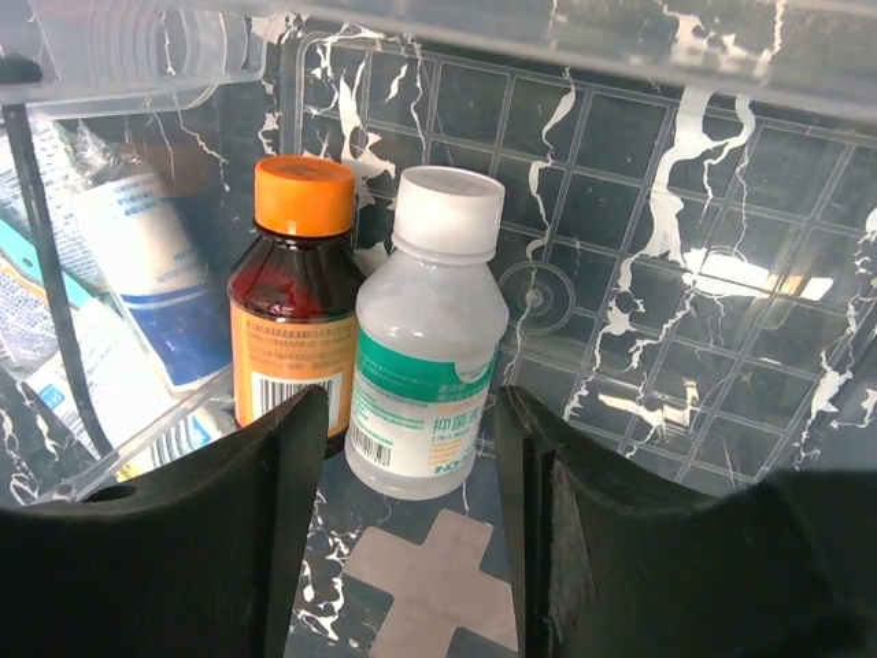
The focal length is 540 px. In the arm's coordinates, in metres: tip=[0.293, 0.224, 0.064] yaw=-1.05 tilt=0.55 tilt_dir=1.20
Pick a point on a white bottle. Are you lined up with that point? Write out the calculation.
White bottle: at (425, 329)
Spot straight below the gripper: (414, 388)
Offset right in the picture ≈ 0.001 m
Offset up in the picture ≈ 0.016 m
Picture right, in the arm's axes = (cos(yaw), sin(yaw)) = (cos(-1.05), sin(-1.05)) = (0.498, -0.867)
Picture up, in the arm's axes = (-sin(yaw), cos(yaw)) = (0.867, 0.498)
Move = offset right × picture right + offset up × picture up = 0.001 × (0.498, -0.867) + 0.016 × (0.867, 0.498) = (0.014, 0.007) m
Goal = tip + move = (0.293, 0.224) + (0.014, 0.007) = (0.307, 0.231) m
Length of the move = √(0.014² + 0.007²) = 0.016 m
Lined up (within 0.02 m)? 0.016 < 0.02, so yes
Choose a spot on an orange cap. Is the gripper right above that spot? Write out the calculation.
Orange cap: at (304, 199)
Spot straight below the gripper: (414, 388)
Offset right in the picture ≈ -0.036 m
Offset up in the picture ≈ 0.048 m
Picture right, in the arm's axes = (cos(yaw), sin(yaw)) = (cos(-1.05), sin(-1.05)) = (0.498, -0.867)
Picture up, in the arm's axes = (-sin(yaw), cos(yaw)) = (0.867, 0.498)
Move = offset right × picture right + offset up × picture up = -0.036 × (0.498, -0.867) + 0.048 × (0.867, 0.498) = (0.024, 0.055) m
Goal = tip + move = (0.293, 0.224) + (0.024, 0.055) = (0.317, 0.279) m
Length of the move = √(0.024² + 0.055²) = 0.060 m
Lined up (within 0.02 m)? 0.060 ≥ 0.02, so no
